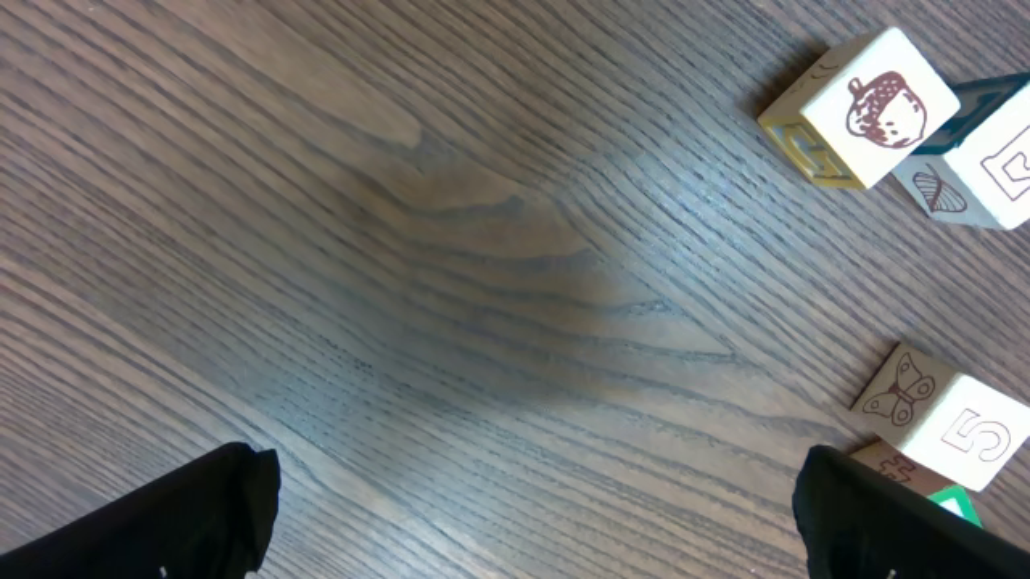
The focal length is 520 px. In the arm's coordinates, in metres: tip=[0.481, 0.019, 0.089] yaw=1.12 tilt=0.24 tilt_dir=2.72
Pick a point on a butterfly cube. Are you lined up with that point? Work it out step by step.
Butterfly cube: at (942, 417)
Where the gripper would land: (517, 330)
Offset right in the image ≈ 0.130 m
Offset up in the image ≈ -0.017 m
Image right, in the arm's axes = (cos(yaw), sin(yaw)) = (cos(1.12), sin(1.12)) = (0.436, 0.900)
Image up, in the arm's axes = (-sin(yaw), cos(yaw)) = (-0.900, 0.436)
Move = offset right × image right + offset up × image up = 0.130 × (0.436, 0.900) + (-0.017) × (-0.900, 0.436) = (0.072, 0.110) m
Goal = tip + move = (0.481, 0.019) + (0.072, 0.110) = (0.553, 0.129) m
Distance to move = √(0.072² + 0.110²) = 0.131 m
Lined up (within 0.02 m)? 0.131 ≥ 0.02, so no
